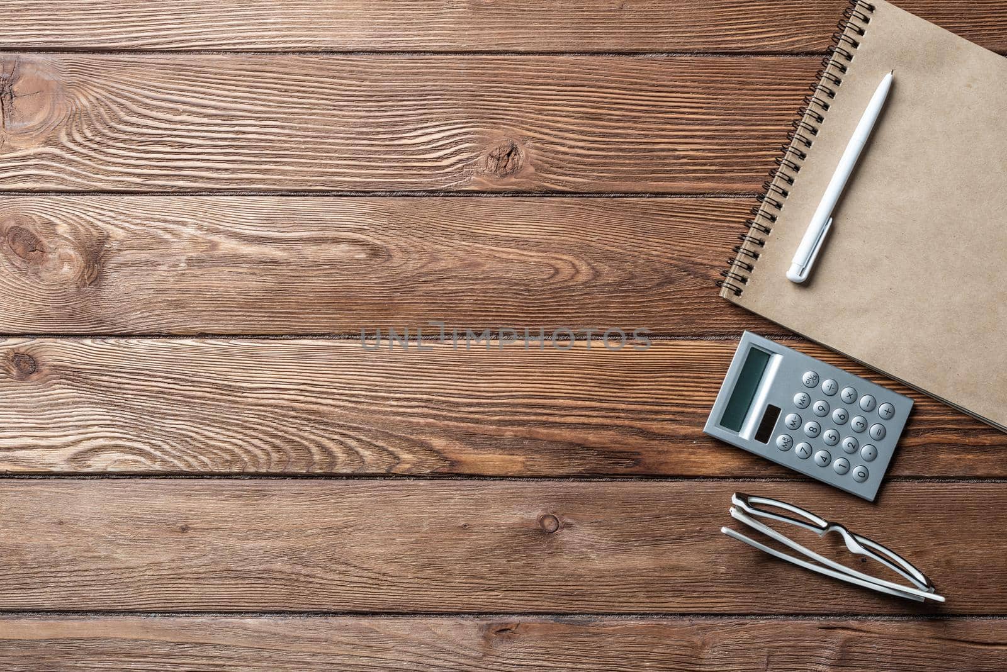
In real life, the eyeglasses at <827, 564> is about fourteen centimetres long.
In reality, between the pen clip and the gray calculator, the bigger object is the gray calculator.
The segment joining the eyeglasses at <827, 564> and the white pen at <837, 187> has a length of twenty-three centimetres.
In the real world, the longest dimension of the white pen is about fourteen centimetres.
